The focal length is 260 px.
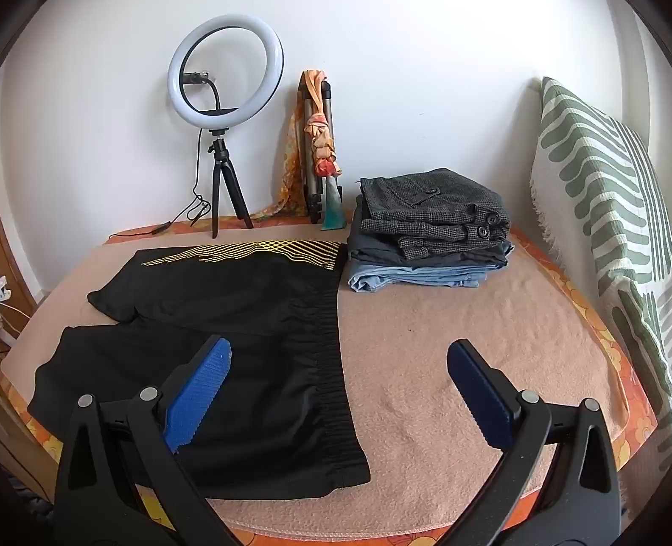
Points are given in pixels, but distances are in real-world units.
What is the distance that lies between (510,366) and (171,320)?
0.399 metres

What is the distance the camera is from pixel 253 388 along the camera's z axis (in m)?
0.217

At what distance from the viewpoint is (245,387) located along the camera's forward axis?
0.715 feet

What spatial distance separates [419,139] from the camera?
50.0 cm

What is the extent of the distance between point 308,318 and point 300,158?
346 mm

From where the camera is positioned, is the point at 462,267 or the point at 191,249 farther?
the point at 191,249

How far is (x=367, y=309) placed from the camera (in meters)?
0.320

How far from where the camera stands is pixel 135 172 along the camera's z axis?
0.505 metres

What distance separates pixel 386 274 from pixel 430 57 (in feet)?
1.565

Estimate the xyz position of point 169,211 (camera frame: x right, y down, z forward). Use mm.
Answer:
(-437, -159, 574)

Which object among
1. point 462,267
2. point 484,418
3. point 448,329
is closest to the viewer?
point 484,418

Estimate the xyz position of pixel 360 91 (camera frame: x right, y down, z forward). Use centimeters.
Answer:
(5.0, -37.0, 44.4)

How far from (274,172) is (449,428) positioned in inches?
21.97

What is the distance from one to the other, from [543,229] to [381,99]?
45.0 centimetres

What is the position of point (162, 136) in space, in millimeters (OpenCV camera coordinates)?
(-417, -323, 466)

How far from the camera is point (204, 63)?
0.372 meters

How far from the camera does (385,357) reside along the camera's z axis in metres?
0.258

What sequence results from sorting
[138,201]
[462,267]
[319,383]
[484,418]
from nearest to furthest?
[484,418] < [319,383] < [462,267] < [138,201]

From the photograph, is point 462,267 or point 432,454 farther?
point 462,267

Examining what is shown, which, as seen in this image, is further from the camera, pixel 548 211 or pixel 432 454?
pixel 548 211

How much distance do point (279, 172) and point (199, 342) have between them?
41.1 cm

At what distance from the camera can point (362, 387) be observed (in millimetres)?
229

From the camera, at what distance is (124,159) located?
48.1cm
